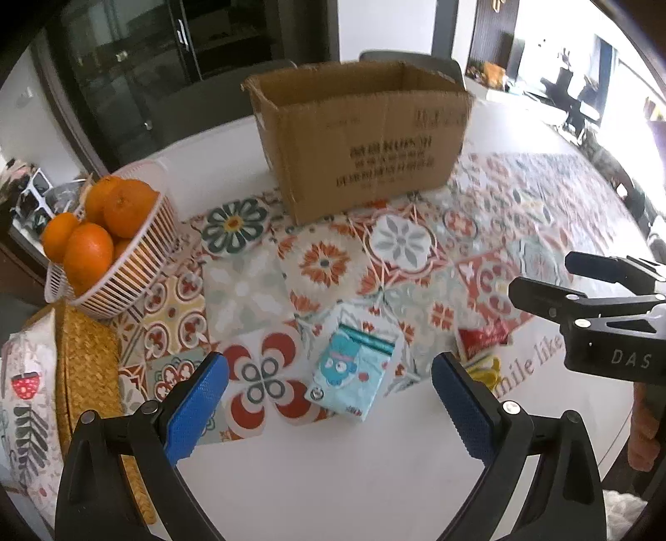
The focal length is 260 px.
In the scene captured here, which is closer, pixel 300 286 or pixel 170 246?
pixel 300 286

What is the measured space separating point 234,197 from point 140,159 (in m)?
1.450

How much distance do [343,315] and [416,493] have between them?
19.0 cm

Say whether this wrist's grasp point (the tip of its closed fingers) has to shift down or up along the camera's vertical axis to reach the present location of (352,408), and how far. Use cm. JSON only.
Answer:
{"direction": "down", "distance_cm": 6.2}

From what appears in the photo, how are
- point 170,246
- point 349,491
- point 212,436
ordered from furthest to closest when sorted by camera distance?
1. point 170,246
2. point 212,436
3. point 349,491

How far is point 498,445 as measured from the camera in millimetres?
53

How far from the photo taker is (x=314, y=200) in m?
0.267

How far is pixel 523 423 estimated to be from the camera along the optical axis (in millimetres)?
54

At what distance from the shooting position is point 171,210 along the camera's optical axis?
0.920 feet

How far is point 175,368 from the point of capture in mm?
223

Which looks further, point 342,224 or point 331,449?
point 342,224

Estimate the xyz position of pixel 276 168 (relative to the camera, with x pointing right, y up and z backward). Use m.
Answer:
(-0.057, 0.123, -0.252)

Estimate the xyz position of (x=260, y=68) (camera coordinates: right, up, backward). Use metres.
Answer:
(-0.155, 0.477, -0.404)

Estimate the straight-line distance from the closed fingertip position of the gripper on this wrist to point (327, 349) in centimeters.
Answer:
7.7

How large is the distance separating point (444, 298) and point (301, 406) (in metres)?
0.178

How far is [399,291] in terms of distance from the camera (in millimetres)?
256

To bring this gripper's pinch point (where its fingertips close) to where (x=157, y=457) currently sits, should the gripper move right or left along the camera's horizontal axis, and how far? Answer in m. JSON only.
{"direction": "left", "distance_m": 0.046}

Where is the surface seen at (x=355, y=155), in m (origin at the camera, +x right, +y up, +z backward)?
(0.025, 0.127, -0.232)

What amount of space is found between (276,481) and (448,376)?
185mm

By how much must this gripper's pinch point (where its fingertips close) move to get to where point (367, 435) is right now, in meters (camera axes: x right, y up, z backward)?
(0.033, -0.097, -0.062)

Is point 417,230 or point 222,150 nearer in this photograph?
point 417,230

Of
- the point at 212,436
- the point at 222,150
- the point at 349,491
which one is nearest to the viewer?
the point at 349,491

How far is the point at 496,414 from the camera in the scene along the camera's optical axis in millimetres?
63

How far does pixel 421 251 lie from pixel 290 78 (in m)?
0.273

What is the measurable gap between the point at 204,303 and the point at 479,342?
286 millimetres

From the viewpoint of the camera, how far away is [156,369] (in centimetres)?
22.2

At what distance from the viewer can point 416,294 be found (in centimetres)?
25.4
